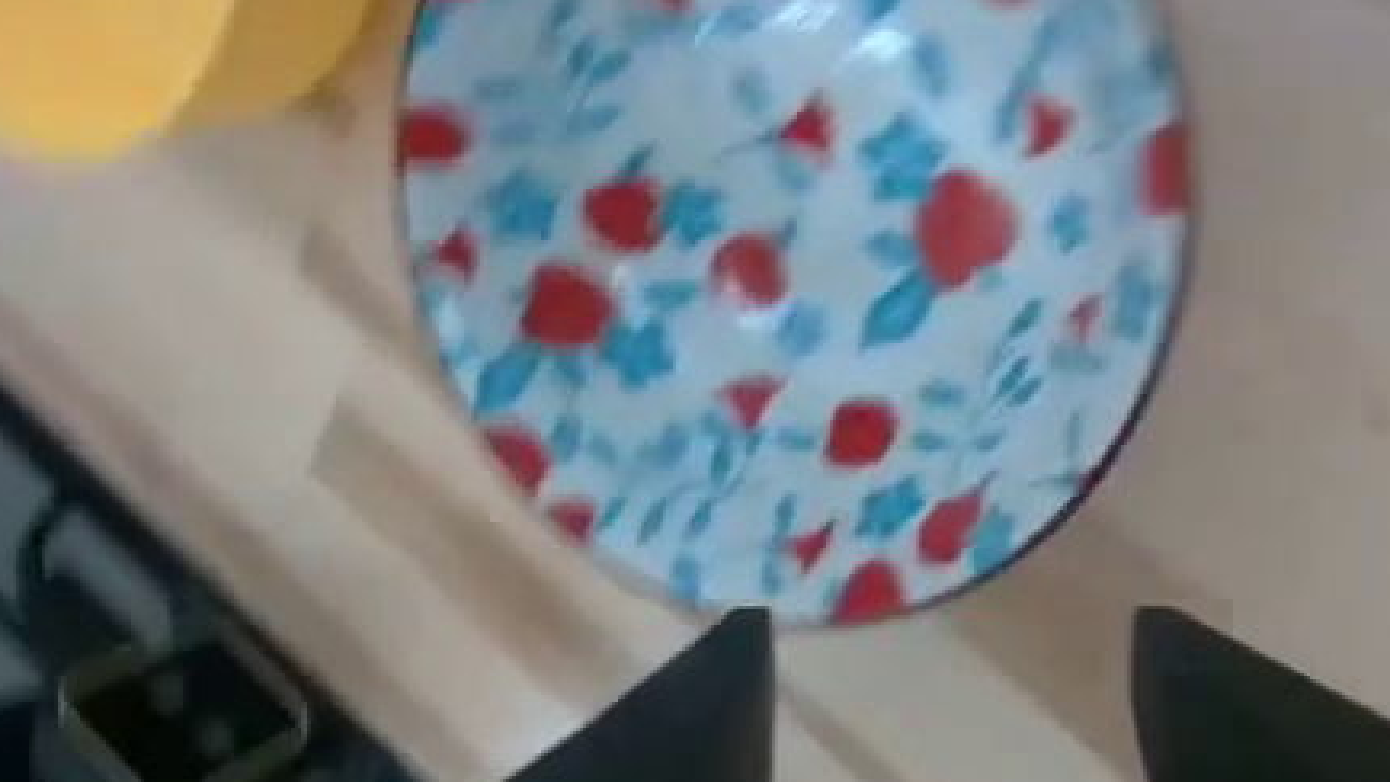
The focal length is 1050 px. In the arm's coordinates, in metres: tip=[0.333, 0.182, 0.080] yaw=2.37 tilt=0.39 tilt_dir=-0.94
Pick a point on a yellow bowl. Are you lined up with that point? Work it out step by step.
Yellow bowl: pixel (104, 11)
Spot straight below the gripper: (1035, 527)
Error right in the picture ≈ -0.217 m
Error up in the picture ≈ 0.079 m
Picture right, in the arm's axes = (cos(yaw), sin(yaw)) = (cos(2.37), sin(2.37)) = (-0.717, 0.697)
Picture up, in the arm's axes = (-sin(yaw), cos(yaw)) = (-0.697, -0.717)
Move = error right × picture right + error up × picture up = -0.217 × (-0.717, 0.697) + 0.079 × (-0.697, -0.717) = (0.101, -0.208) m
New position = tip + move = (0.333, 0.182) + (0.101, -0.208) = (0.434, -0.026) m
Length of the move = √(0.101² + (-0.208)²) = 0.231 m
Lined up (within 0.02 m)? 0.231 ≥ 0.02, so no
